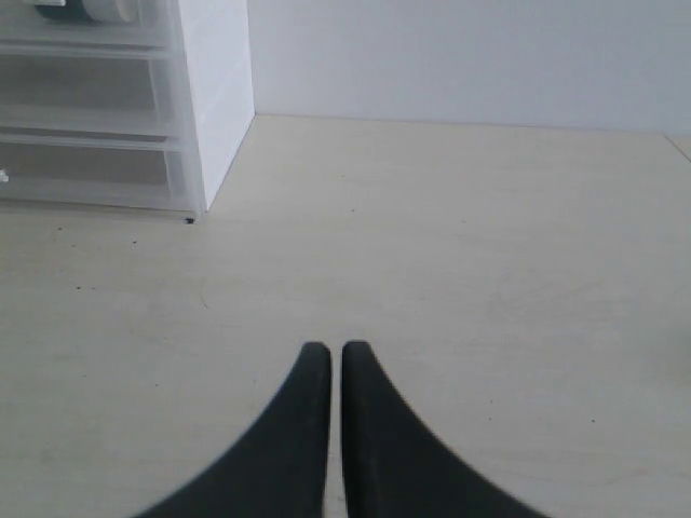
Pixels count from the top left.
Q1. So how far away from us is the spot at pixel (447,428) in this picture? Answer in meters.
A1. Roughly 0.310 meters from the viewpoint.

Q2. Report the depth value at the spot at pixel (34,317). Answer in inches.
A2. Somewhere near 14.7 inches.

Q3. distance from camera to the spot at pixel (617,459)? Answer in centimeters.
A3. Close to 29.8 centimeters.

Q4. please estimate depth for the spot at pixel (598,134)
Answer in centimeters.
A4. Maybe 66.3 centimeters.

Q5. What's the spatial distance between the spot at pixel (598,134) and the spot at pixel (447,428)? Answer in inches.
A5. Just about 19.5 inches.

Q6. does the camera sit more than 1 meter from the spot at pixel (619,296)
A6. nope

